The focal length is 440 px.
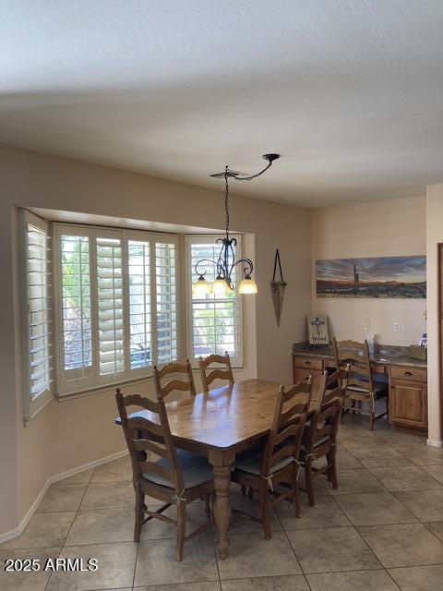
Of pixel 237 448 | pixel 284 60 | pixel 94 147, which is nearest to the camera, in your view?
pixel 284 60

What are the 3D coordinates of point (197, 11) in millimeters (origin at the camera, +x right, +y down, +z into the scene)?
(-82, -985, 1529)

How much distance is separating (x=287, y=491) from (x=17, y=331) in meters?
2.25

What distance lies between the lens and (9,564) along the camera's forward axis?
2641mm

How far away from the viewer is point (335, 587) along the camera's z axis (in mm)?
2369

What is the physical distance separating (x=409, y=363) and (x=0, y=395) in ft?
12.5

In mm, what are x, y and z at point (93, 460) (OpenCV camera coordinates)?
(-1161, 1497, 4004)

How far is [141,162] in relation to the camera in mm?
3475

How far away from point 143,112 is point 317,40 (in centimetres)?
106

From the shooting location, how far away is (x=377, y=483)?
3.58 meters

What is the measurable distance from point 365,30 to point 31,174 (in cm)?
239

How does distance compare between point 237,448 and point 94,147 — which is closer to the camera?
point 237,448

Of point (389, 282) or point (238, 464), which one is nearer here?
point (238, 464)

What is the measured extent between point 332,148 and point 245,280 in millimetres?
1131

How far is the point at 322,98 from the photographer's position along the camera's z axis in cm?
227

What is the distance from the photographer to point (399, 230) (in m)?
5.12

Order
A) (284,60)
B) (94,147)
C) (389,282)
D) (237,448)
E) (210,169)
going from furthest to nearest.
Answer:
(389,282) → (210,169) → (94,147) → (237,448) → (284,60)

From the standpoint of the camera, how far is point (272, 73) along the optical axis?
1.98 m

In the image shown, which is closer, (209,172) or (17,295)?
(17,295)

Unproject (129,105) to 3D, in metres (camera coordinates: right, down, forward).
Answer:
(-0.49, -1.00, 2.33)

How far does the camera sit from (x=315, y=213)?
5824 mm

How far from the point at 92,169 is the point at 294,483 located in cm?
281

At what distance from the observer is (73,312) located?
3.79 meters
